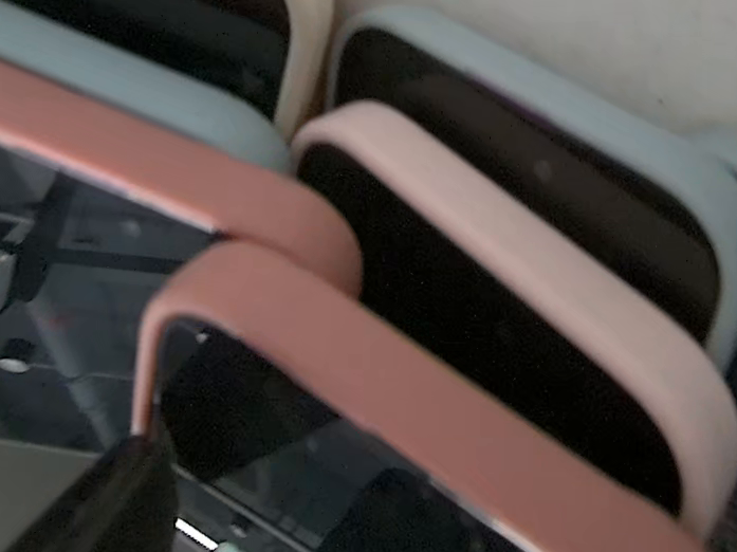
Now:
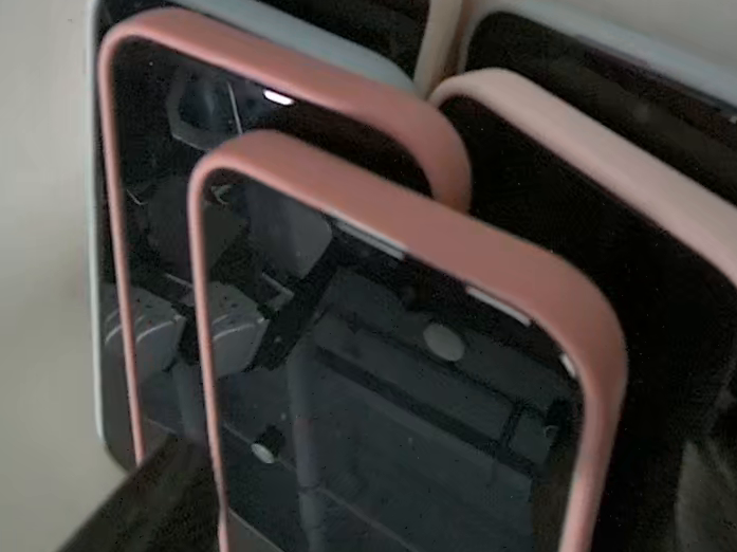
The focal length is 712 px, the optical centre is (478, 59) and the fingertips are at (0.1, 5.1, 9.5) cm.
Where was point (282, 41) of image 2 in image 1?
[93, 96]
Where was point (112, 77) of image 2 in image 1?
out of view
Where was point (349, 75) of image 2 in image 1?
[184, 147]
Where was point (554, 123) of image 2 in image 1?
[446, 195]
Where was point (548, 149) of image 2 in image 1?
[440, 232]
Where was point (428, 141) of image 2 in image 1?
[309, 239]
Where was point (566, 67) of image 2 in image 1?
[455, 94]
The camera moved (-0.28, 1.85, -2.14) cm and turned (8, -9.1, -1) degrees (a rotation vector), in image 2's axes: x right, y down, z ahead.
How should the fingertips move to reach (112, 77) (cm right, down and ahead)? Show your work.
In image 1: out of view, so can't triangulate
Depth ≈ 12.5 cm
Right of the camera = (x - centre x) * depth / focal length = (112 - 478) * 12.5 / 712 = -6.4 cm
Down from the camera = (y - centre y) * depth / focal length = (77 - 59) * 12.5 / 712 = 0.3 cm
Offset = (right, down, depth) - fingertips = (-6.4, 0.3, 12.5) - (0.1, 5.1, 9.5) = (-6.5, -4.8, 3.0) cm
Between the fingers? no
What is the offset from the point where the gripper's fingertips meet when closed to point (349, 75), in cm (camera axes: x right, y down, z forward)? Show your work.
In image 1: (184, 147)
Lens distortion: small
Corrected for the turn = (184, 147) rotated by (-8, 9.1, 1) degrees = (301, 239)
Disparity in y = 239 - 75 = 164 px
Pixels from centre = 239 - 59 = 180 px
Depth = (focal length * move down - pixels from centre * move ahead) / disparity = (712 * 1.85 - 180 * (-2.14)) / 164 = (1317.2 - (-385.2)) / 164 = 1702.4 / 164 = 10.4 cm
Right of the camera = (x - centre x) * depth / focal length = (349 - 478) * 10.4 / 712 = -1.9 cm
Down from the camera = (y - centre y) * depth / focal length = (75 - 59) * 10.4 / 712 = 0.2 cm
Offset = (right, down, depth) - fingertips = (-1.9, 0.2, 10.4) - (0.1, 5.1, 9.5) = (-2.0, -4.9, 0.9) cm
Between the fingers? no
